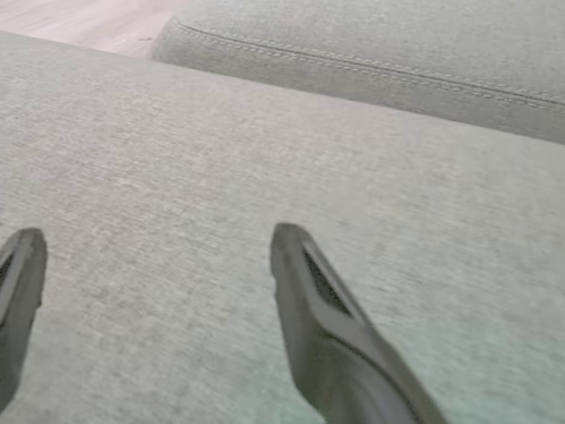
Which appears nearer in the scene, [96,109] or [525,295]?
[525,295]

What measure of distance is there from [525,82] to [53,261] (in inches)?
13.88

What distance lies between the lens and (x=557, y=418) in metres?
0.123

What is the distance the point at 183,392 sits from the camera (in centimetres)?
10.9

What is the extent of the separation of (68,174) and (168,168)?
0.105 ft

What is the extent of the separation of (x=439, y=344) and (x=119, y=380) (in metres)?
0.070

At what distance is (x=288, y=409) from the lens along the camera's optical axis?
111 mm

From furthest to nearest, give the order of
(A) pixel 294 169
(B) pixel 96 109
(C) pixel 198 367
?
1. (B) pixel 96 109
2. (A) pixel 294 169
3. (C) pixel 198 367

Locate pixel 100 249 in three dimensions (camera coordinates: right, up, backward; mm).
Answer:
(-46, -10, -138)

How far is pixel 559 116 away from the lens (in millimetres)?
392

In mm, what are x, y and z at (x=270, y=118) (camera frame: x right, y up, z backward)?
(-5, 38, -232)

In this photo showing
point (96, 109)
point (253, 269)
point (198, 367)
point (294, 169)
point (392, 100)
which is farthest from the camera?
point (392, 100)

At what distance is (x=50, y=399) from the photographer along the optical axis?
0.335 feet

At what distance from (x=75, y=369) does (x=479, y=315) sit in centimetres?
9.3

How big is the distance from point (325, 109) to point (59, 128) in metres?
0.116

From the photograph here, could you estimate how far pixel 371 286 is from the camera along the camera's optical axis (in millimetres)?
145

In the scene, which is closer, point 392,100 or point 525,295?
point 525,295

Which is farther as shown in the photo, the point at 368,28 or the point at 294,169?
the point at 368,28

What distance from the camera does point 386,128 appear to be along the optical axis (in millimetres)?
239

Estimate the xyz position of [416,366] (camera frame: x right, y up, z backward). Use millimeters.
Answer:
(27, -32, -127)

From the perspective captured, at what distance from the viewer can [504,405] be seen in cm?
12.3

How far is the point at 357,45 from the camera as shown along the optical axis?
0.423m

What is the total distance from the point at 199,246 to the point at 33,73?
0.505ft
